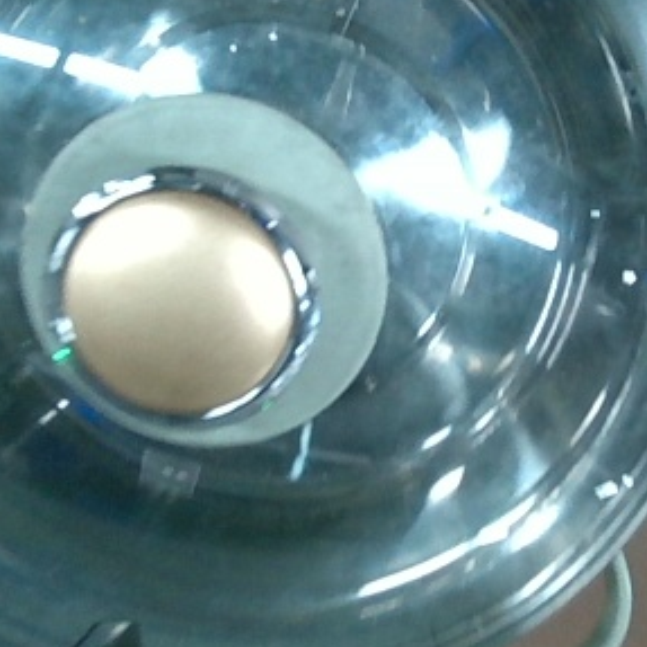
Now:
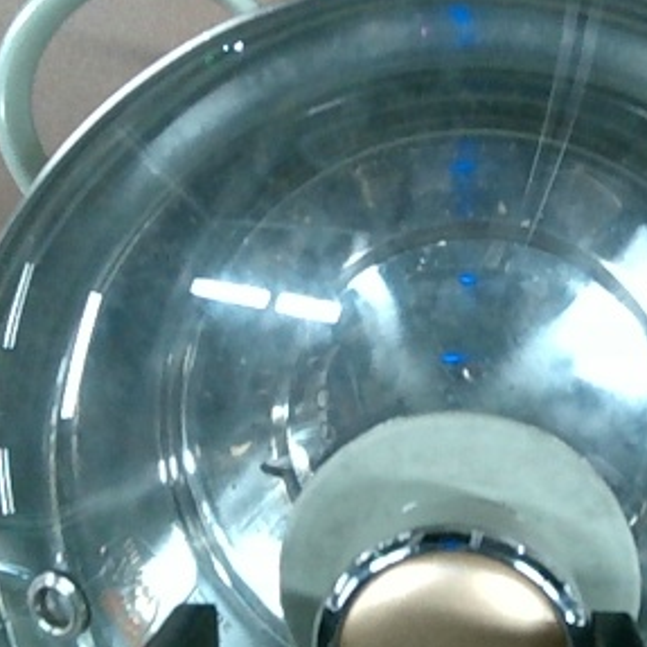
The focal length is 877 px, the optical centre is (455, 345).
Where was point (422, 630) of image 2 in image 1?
[152, 268]
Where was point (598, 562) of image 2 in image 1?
[345, 255]
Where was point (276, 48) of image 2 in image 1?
out of view
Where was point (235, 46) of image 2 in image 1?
out of view
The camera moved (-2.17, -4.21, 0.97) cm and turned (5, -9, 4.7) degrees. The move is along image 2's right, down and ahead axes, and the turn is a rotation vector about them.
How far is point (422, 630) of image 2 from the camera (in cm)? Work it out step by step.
In image 1: (152, 268)
Lens distortion: small
With the camera's turn undone = (152, 268) rotated by (-5, 9, -4.7) degrees = (298, 365)
Shift in y = 365 − 630 = -265 px
Pixels from centre = 365 − 345 = 20 px
Depth = (focal length × move down − pixels from centre × move ahead) ÷ shift = (877 × (-4.21) − 20 × 0.97) ÷ (-265) = (-3692.17 − 19.4) ÷ (-265) = -3711.57 ÷ (-265) = 14.0 cm
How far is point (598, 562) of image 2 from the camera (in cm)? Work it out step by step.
In image 1: (345, 255)
Lens distortion: small
With the camera's turn undone = (345, 255) rotated by (-5, 9, -4.7) degrees = (480, 336)
Shift in y = 336 − 562 = -226 px
Pixels from centre = 336 − 345 = -9 px
Depth = (focal length × move down − pixels from centre × move ahead) ÷ shift = (877 × (-4.21) − (-9) × 0.97) ÷ (-226) = (-3692.17 − (-8.73)) ÷ (-226) = -3683.44 ÷ (-226) = 16.3 cm
